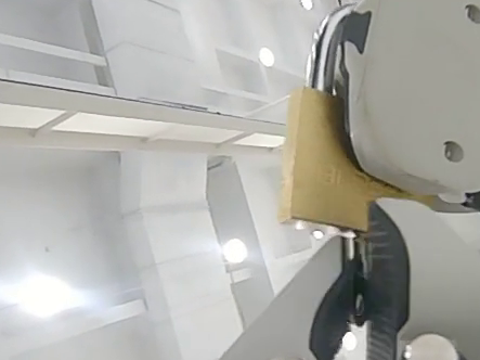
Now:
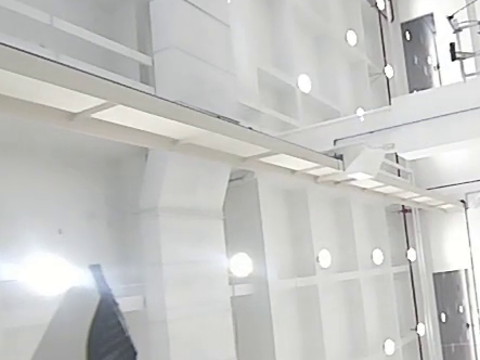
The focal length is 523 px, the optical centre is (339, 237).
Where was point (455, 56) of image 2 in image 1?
hidden
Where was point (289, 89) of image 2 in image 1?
[252, 65]
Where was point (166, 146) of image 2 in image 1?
[136, 146]
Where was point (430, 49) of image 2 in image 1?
hidden
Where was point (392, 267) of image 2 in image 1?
hidden
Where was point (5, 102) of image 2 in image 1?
out of view
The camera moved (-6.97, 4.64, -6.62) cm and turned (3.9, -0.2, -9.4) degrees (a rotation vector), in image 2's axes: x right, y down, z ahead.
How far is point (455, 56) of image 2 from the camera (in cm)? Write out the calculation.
In image 1: hidden, so can't triangulate
Depth ≈ 657.1 cm
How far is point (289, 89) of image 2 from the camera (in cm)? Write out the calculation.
In image 1: (252, 65)
Lens distortion: small
With the camera's turn undone = (252, 65) rotated by (-3.9, 0.2, 9.4) degrees = (281, 92)
Disparity in x = 281 − 289 = -8 px, too small to triangulate
Depth ≈ 574.3 cm
